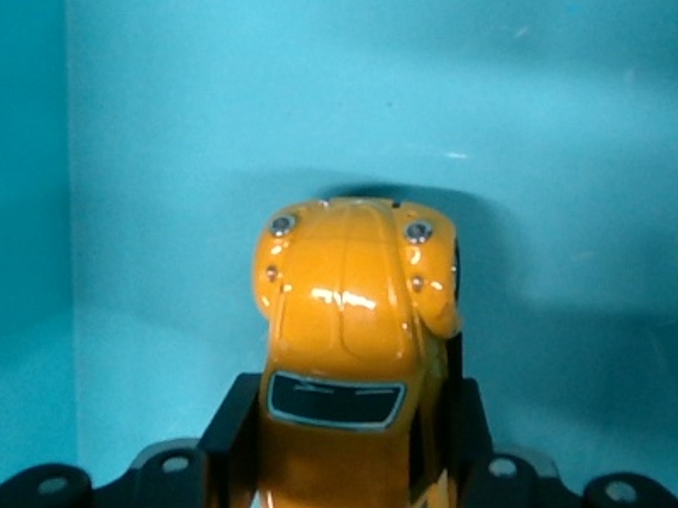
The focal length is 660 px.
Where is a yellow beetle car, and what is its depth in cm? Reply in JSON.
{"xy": [355, 275], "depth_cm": 13.9}
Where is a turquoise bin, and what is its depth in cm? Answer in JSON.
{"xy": [612, 19], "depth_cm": 14.2}
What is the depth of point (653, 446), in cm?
17.9
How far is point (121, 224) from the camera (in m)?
0.196
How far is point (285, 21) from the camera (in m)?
0.160
